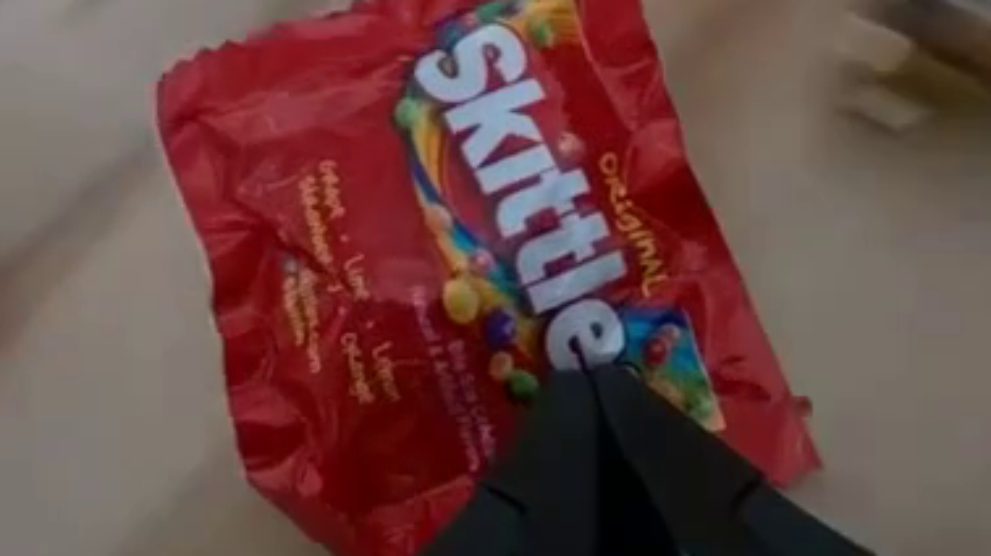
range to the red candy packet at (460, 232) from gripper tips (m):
0.03
